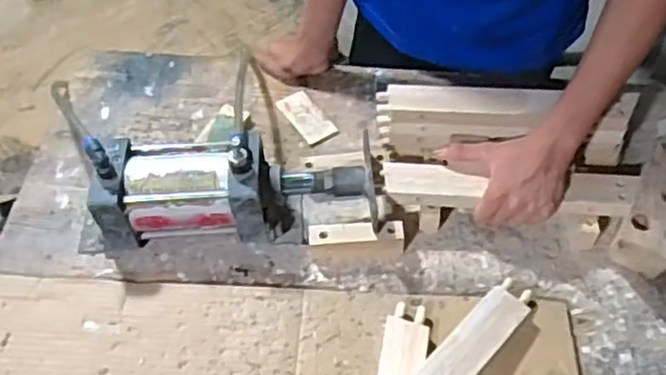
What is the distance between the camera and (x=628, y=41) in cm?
68.8

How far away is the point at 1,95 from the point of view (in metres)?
1.710

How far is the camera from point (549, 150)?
735 millimetres

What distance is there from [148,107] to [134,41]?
1025 millimetres

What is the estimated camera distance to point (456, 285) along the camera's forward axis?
0.758 meters

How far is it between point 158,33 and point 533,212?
1.387 metres

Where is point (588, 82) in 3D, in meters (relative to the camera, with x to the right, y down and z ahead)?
(0.268, -0.110, 0.714)

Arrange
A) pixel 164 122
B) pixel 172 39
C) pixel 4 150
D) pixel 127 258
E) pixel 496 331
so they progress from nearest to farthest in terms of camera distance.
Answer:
pixel 496 331
pixel 127 258
pixel 164 122
pixel 4 150
pixel 172 39

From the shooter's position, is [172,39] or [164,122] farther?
[172,39]

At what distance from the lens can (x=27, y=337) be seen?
72.3 cm

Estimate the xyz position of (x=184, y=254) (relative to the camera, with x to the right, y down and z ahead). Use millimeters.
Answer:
(-171, 77, 782)

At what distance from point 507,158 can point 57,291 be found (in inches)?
20.33

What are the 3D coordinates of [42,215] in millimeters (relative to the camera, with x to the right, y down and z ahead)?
(-350, 33, 820)

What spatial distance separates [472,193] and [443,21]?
24.1 cm

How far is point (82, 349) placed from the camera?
71.2cm

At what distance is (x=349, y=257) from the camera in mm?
777

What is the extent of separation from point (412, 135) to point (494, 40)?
17.9 cm

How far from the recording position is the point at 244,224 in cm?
76.2

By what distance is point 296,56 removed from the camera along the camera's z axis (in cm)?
91.7

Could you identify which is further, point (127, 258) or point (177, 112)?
point (177, 112)

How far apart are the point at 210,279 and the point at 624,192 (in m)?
0.474

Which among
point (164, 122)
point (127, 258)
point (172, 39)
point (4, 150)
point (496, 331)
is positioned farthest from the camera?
point (172, 39)
